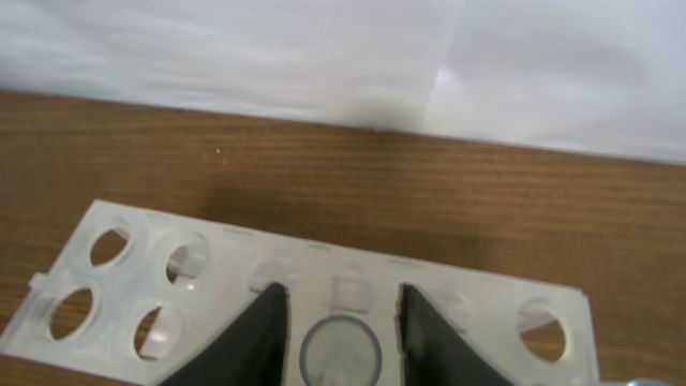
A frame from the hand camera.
farther target (point (554, 106), point (263, 296))	point (554, 106)
estimated 3D distance, point (152, 60) to point (554, 106)	0.279 metres
camera distance difference point (78, 70) vs point (506, 221)	0.040 metres
camera depth of point (623, 238)	0.225 metres
depth reading for point (521, 160)	0.258 metres
